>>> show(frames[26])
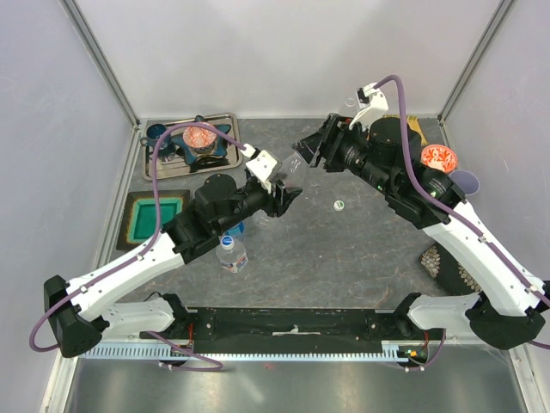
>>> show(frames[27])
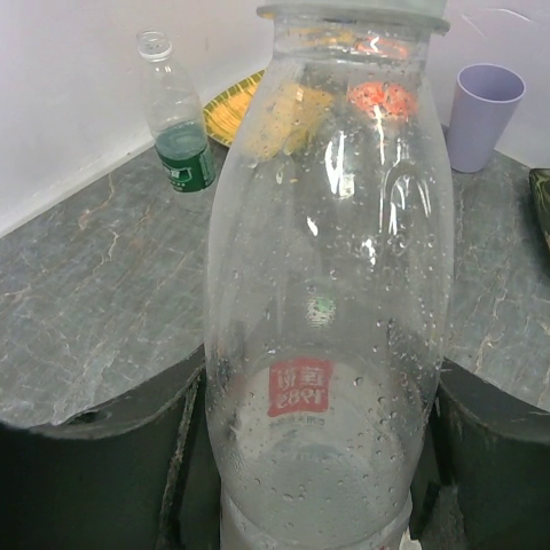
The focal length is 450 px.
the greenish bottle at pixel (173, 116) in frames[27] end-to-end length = 0.177 metres
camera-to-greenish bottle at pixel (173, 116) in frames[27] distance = 0.477 metres
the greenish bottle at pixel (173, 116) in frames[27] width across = 0.059 metres
